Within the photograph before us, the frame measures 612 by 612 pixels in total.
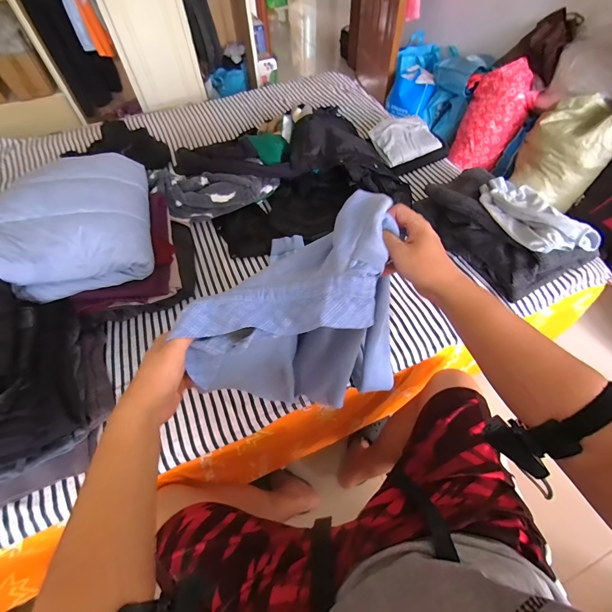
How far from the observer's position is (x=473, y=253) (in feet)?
2.575

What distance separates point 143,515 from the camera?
29.0cm

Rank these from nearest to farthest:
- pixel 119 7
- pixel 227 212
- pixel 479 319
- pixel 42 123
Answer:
pixel 479 319 < pixel 227 212 < pixel 119 7 < pixel 42 123

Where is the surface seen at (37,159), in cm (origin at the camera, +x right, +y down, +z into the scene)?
(-105.7, -57.7, 121.7)

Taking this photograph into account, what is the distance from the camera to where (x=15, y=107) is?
172.3 cm

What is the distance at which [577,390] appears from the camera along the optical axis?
0.301 m

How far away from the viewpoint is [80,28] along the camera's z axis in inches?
60.79

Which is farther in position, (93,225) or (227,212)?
(227,212)

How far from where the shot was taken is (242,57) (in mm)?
1967

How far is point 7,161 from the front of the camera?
1.197 metres

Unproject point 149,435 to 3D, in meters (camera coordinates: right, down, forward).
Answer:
(-0.164, 0.136, 0.324)

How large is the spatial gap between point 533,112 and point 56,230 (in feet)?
6.354

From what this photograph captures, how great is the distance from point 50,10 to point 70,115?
17.79 inches

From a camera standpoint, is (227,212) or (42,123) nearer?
(227,212)

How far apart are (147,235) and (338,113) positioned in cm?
105.6

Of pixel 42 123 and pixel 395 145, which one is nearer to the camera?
pixel 395 145

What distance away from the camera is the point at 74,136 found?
4.388 ft

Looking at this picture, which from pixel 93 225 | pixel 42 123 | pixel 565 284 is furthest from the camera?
pixel 42 123

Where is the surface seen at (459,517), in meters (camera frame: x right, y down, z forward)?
(0.215, 0.295, 0.432)

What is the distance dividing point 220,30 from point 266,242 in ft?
6.419

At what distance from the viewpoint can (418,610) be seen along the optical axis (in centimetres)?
28.8

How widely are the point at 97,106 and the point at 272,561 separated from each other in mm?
2526

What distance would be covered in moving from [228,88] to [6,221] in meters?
2.034
